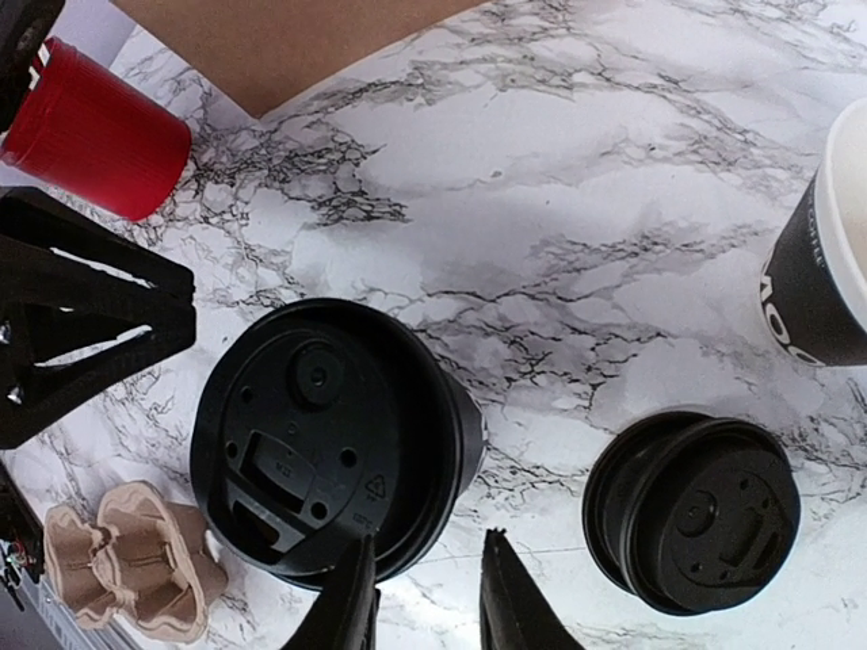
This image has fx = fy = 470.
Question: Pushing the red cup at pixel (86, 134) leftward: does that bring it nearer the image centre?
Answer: No.

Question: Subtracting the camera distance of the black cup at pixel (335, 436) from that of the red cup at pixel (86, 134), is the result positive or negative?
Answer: Positive.

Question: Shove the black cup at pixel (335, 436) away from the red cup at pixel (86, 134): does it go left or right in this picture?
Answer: Right.

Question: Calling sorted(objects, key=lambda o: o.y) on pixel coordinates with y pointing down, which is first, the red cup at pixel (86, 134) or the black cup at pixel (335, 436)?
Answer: The red cup.

